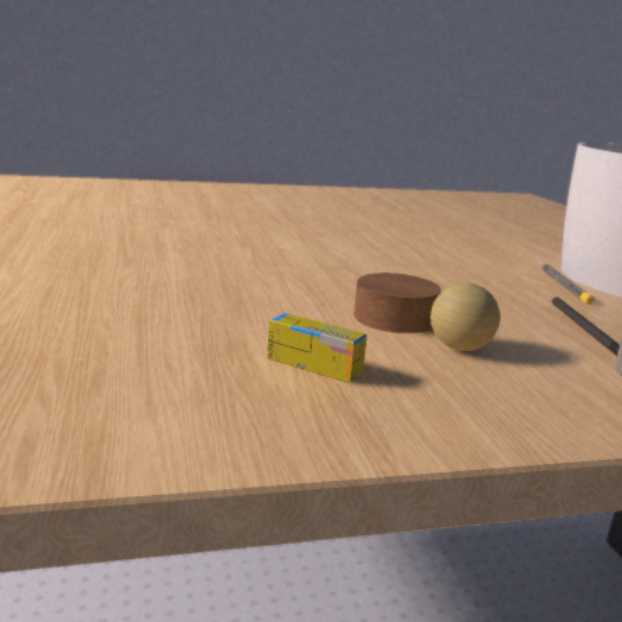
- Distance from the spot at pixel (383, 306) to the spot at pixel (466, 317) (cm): 6.3 cm
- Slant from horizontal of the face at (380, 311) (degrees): 90°
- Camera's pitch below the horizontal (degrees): 19°
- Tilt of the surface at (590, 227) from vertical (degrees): 4°
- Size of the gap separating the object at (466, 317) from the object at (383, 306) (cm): 1.1 cm
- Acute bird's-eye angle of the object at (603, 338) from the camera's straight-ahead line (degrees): 5°
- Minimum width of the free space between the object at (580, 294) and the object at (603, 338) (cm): 2.3 cm
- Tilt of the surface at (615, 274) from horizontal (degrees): 83°
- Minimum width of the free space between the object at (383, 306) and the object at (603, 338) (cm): 10.5 cm
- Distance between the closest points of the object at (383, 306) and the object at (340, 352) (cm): 7.1 cm
